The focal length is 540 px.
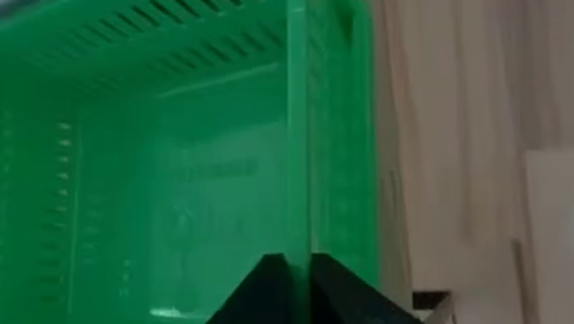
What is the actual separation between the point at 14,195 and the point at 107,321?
0.202 feet

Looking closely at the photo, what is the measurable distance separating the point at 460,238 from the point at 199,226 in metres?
0.188

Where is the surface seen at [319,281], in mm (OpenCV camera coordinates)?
(5, 20, 91)

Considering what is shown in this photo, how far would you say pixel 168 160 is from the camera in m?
0.202

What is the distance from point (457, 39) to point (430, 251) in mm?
130

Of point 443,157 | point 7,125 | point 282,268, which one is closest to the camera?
point 282,268

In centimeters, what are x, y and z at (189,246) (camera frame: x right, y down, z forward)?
(-3.5, 3.0, 19.0)

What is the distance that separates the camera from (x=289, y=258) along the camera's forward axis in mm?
101

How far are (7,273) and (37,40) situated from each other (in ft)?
0.289

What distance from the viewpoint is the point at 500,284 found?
310mm

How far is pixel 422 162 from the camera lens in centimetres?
33.4

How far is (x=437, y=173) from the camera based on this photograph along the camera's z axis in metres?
0.330

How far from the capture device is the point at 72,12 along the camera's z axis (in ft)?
0.549

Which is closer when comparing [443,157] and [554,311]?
[554,311]

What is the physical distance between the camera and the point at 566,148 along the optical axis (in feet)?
1.014

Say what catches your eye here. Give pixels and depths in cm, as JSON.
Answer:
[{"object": "green basket", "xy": [128, 218], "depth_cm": 20.6}]

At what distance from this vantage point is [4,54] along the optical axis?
0.193 metres

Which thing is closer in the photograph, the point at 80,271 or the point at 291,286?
the point at 291,286
